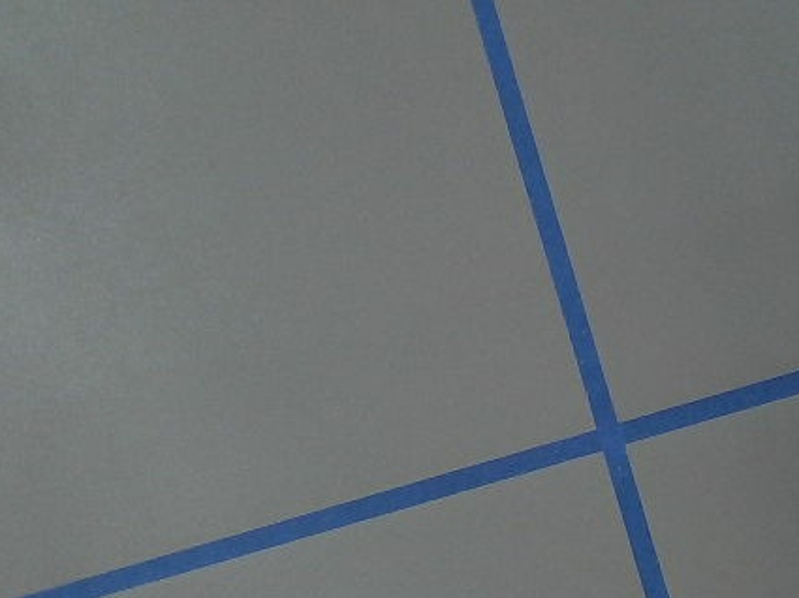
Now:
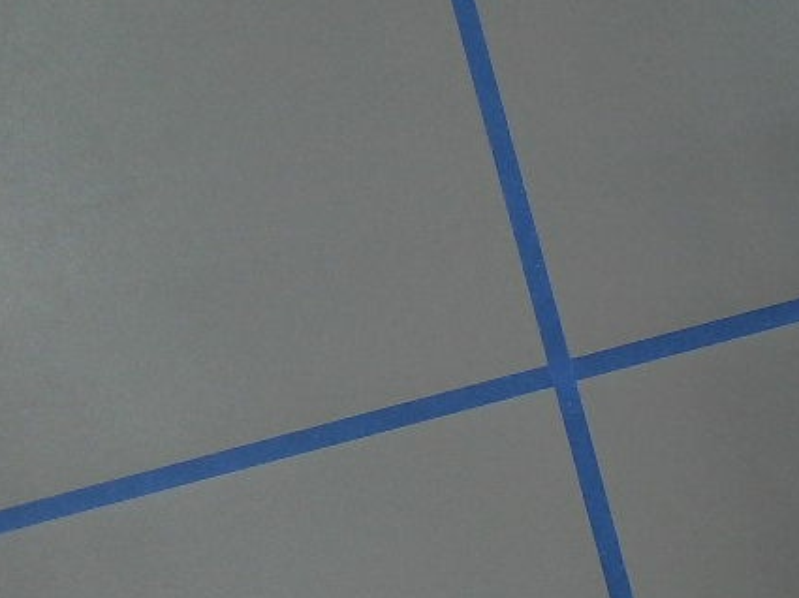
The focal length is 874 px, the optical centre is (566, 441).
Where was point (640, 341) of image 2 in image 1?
[686, 403]
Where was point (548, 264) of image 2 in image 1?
[593, 329]
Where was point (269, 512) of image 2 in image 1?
[324, 582]
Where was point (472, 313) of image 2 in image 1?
[519, 380]
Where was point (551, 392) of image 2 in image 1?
[600, 456]
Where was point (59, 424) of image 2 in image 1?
[115, 499]
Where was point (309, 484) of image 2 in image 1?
[362, 553]
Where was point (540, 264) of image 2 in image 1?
[585, 330]
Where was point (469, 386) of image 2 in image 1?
[517, 452]
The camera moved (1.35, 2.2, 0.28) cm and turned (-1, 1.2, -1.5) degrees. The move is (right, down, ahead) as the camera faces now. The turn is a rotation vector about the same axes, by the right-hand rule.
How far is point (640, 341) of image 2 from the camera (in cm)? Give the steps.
Match in image 1: (686, 403)
Lens distortion: small
Corrected for the turn = (686, 403) rotated by (1, -1.2, 1.5) degrees = (669, 391)
Shift in y = 391 - 341 = 50 px
Pixels from centre = 391 - 441 = -50 px
Depth = (focal length * move down - pixels from centre * move ahead) / shift = (874 * 2.2 - (-50) * 0.28) / 50 = (1922.8 - (-14)) / 50 = 1936.8 / 50 = 38.7 cm
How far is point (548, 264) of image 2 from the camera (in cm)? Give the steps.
Match in image 1: (593, 329)
Lens distortion: small
Corrected for the turn = (593, 329) rotated by (1, -1.2, 1.5) degrees = (578, 314)
Shift in y = 314 - 264 = 50 px
Pixels from centre = 314 - 441 = -127 px
Depth = (focal length * move down - pixels from centre * move ahead) / shift = (874 * 2.2 - (-127) * 0.28) / 50 = (1922.8 - (-35.56)) / 50 = 1958.36 / 50 = 39.2 cm
